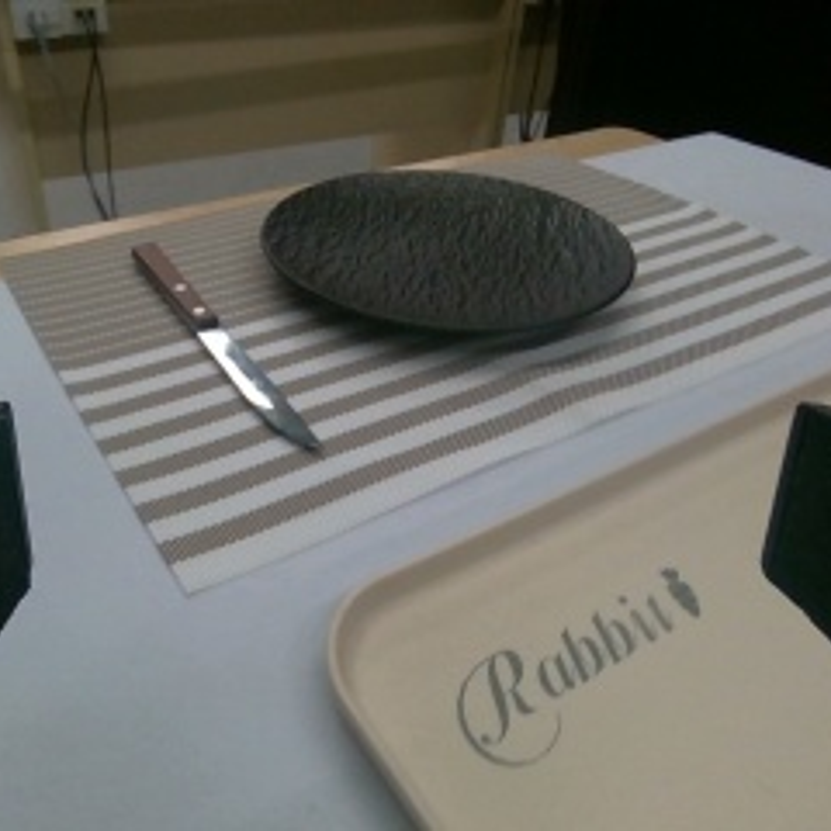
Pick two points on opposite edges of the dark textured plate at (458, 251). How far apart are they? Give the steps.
Physical span ≈ 20.0 cm
Edge pixels: (264, 241), (630, 262)
Apparent span = √((630 - 264)² + (262 - 241)²) = 367 px
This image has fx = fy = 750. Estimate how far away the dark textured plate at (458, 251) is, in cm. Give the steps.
Depth = focal length · physical span / apparent span = 750 · 20.0 / 367 = 40.9 cm
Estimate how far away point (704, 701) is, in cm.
21.8
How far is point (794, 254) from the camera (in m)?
0.472
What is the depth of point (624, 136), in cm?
72.6
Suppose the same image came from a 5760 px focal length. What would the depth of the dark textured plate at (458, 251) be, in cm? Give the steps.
Depth = focal length · physical span / apparent span = 5760 · 20.0 / 367 = 313.9 cm
